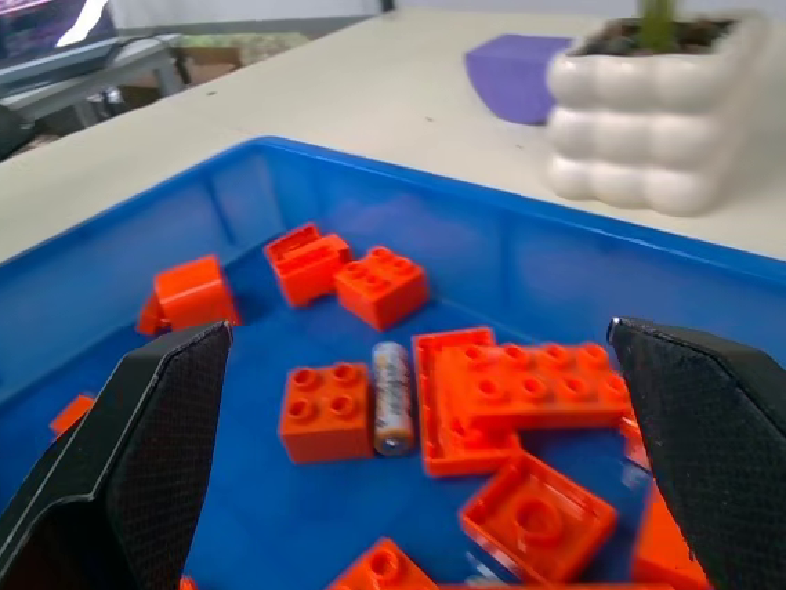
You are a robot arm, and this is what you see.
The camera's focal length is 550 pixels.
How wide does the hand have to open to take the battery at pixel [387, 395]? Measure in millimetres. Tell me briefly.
A gripper closing on the battery at pixel [387, 395] needs an opening of about 13 millimetres.
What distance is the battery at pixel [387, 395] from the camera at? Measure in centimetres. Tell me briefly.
From the viewpoint of this photo, the battery at pixel [387, 395] is 20.2 centimetres away.
